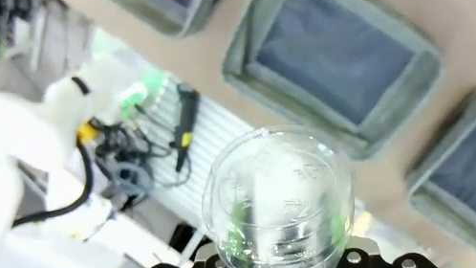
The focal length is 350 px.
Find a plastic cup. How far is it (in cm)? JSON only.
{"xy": [277, 210], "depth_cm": 10.4}
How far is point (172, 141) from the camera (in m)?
0.889
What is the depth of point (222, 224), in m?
0.105
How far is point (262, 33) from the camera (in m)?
0.557
